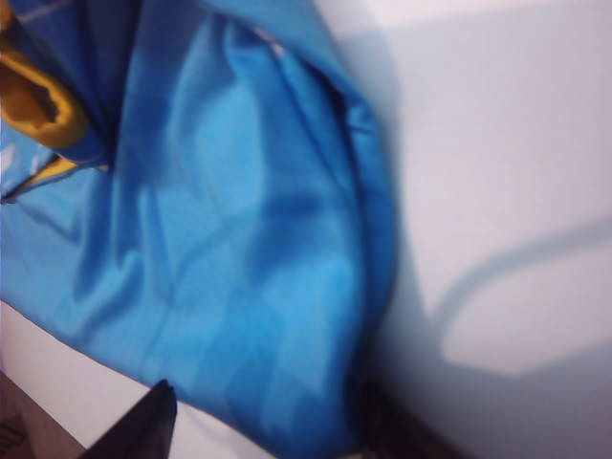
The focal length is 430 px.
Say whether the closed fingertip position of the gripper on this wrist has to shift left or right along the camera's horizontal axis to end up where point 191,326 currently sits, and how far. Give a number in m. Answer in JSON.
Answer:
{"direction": "left", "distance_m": 0.033}

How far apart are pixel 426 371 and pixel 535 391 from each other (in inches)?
0.89

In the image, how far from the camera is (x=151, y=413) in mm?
84

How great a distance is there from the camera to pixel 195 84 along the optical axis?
5.09 inches

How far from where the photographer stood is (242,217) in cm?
12.1

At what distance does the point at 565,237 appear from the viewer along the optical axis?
0.077 metres

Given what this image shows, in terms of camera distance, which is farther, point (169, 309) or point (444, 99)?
point (169, 309)

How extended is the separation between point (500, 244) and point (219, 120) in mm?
83

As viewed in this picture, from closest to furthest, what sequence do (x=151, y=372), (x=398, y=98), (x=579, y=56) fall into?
(x=579, y=56), (x=398, y=98), (x=151, y=372)

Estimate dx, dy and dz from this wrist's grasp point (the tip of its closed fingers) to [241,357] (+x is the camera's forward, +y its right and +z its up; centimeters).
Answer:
(3.6, -1.2, -0.2)

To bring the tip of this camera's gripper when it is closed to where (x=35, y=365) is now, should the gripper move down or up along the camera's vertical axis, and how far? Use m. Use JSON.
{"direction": "down", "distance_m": 0.058}

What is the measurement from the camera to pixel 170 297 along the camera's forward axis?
162 mm

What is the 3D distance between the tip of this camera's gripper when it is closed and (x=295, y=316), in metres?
0.023

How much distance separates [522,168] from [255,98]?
64 mm

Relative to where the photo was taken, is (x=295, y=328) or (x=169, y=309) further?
(x=169, y=309)

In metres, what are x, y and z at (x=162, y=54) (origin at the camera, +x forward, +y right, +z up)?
(0.139, -0.047, 0.055)

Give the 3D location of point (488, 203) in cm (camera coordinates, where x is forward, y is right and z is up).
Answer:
(8.5, 3.4, 0.5)

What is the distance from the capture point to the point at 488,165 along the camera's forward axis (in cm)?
8.4

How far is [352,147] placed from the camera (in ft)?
0.331

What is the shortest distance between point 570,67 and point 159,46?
116mm

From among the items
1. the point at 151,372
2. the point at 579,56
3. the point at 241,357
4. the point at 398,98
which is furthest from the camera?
the point at 151,372

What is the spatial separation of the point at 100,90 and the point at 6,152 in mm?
173

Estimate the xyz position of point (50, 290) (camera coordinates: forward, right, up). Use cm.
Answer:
(25.2, -15.1, -3.6)

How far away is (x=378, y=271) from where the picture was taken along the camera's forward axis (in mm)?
101

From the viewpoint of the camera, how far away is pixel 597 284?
2.93 inches

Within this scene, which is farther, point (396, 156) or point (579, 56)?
point (396, 156)

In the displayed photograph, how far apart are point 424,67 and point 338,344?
6.4cm
